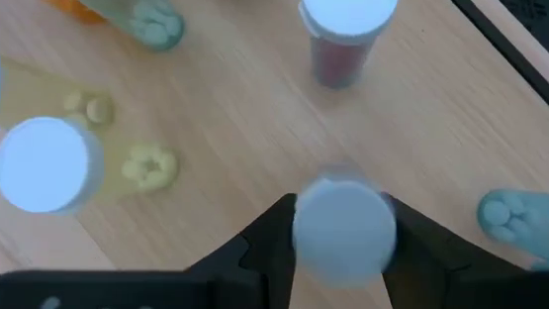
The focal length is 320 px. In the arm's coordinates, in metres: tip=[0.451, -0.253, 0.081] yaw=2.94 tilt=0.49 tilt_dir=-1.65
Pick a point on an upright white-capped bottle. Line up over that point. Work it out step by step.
Upright white-capped bottle: pixel (343, 229)
Going straight down, the gripper lands at: (337, 207)
Error right in the image ≈ 0.001 m
Error up in the image ≈ -0.004 m
Image right, in the arm's axes = (cos(yaw), sin(yaw)) = (cos(2.94), sin(2.94)) = (-0.980, 0.200)
Image up, in the arm's axes = (-sin(yaw), cos(yaw)) = (-0.200, -0.980)
Move = error right × image right + error up × image up = 0.001 × (-0.980, 0.200) + (-0.004) × (-0.200, -0.980) = (0.000, 0.004) m
Goal = tip + move = (0.451, -0.253) + (0.000, 0.004) = (0.451, -0.249) m
Distance to move = √(0.000² + 0.004²) = 0.004 m
Lined up already (within 0.02 m)? 0.004 < 0.02, so yes
